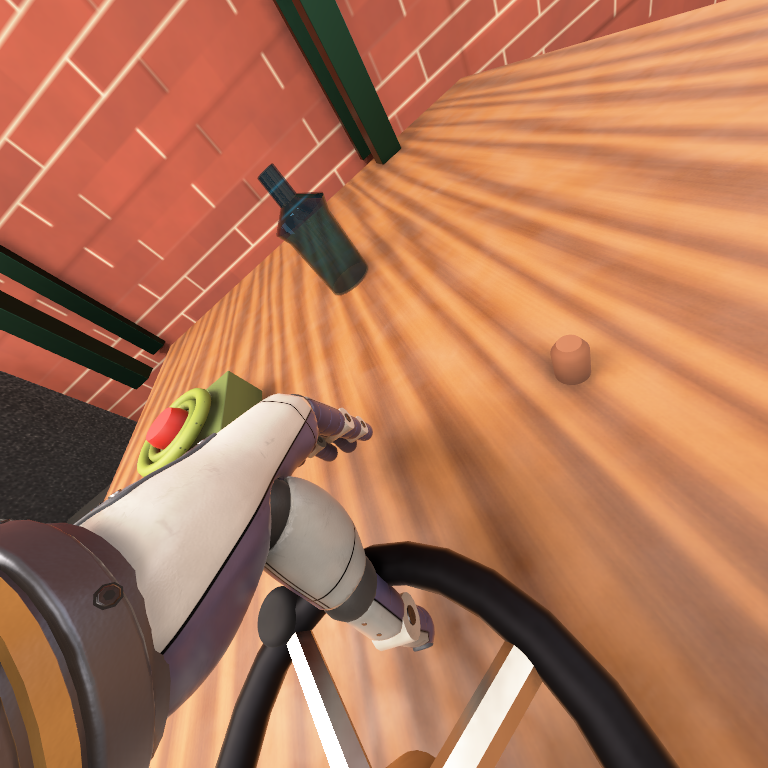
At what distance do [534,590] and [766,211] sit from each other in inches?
11.48

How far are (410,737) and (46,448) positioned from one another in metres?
1.256

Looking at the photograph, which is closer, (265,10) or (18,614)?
(18,614)

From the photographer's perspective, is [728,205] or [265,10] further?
[265,10]

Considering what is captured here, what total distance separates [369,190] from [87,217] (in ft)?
2.615

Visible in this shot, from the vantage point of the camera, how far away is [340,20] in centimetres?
55.9

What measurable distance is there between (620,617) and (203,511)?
18.6 cm

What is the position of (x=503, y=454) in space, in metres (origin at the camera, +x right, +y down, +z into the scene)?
(0.085, 0.050, 0.199)

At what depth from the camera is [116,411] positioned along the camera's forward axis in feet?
3.830

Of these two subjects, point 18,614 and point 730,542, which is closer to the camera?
point 18,614

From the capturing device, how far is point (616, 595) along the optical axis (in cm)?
13.7

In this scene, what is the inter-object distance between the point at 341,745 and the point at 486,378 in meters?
0.217

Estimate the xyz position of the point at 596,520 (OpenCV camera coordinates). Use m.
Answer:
(0.117, 0.075, 0.155)

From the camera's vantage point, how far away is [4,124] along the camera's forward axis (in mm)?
647

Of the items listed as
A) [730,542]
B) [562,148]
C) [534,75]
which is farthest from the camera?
[534,75]

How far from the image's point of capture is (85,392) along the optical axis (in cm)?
108.0

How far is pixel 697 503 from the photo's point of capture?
0.455 feet

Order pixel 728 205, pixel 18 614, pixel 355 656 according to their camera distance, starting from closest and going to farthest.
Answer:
pixel 18 614 < pixel 355 656 < pixel 728 205

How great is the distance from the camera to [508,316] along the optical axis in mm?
260

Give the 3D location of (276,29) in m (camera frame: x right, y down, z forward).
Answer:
(-0.261, -0.860, 0.683)

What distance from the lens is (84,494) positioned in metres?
0.862

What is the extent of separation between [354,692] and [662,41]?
748mm

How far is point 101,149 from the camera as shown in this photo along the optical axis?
715 mm
